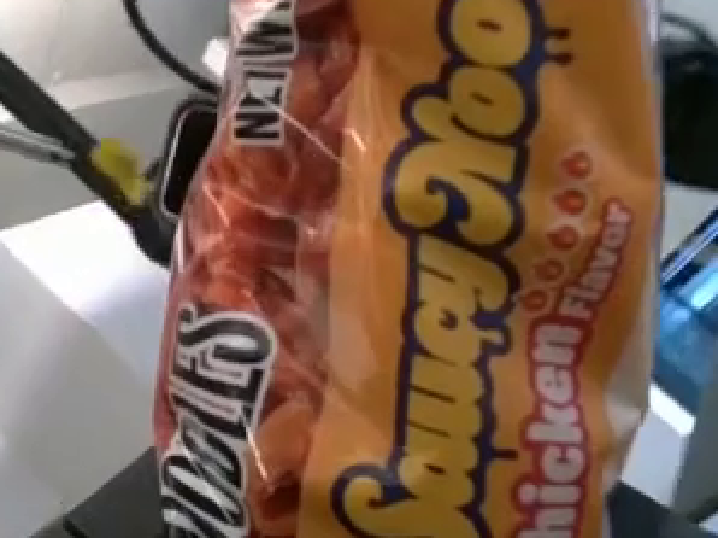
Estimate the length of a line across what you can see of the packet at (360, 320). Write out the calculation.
Actual size ≈ 4.7 cm
Opposite edges: (165, 320), (654, 320)
Size in pixels = 654 - 165 = 489 px
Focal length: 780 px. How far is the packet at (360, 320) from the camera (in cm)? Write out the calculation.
Depth = focal length * actual size / size in pixels = 780 * 4.7 / 489 = 7.5 cm
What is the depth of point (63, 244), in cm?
357.6
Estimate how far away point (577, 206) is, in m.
0.069
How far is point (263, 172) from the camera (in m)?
0.076
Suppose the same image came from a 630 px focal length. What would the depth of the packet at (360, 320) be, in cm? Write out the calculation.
Depth = focal length * actual size / size in pixels = 630 * 4.7 / 489 = 6.1 cm
